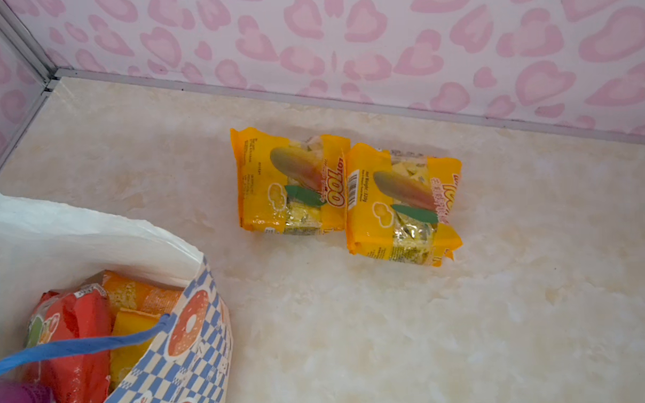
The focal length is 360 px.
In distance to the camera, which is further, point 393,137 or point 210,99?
point 210,99

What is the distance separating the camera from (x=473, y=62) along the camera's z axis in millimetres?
544

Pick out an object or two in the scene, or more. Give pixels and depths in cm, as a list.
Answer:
- bag wall [181, 374]: 25.4 cm

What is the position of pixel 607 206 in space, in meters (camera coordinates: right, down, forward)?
(0.388, 0.008, 0.514)

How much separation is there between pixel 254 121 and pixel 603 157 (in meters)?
0.534

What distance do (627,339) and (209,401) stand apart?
477mm

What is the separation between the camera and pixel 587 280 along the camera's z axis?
46.7cm

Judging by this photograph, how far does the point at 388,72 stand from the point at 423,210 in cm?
25.4

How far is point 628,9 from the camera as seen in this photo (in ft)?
1.481

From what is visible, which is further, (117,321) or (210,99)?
(210,99)

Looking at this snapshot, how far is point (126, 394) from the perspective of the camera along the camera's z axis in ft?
0.657

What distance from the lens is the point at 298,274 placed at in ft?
1.582

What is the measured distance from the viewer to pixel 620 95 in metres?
0.543

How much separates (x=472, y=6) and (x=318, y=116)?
0.256 metres

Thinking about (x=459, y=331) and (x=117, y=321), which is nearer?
(x=117, y=321)

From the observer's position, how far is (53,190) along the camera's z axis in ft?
1.851

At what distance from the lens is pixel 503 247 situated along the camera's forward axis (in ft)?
1.612

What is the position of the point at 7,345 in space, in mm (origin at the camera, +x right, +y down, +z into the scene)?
(-323, 138, 338)
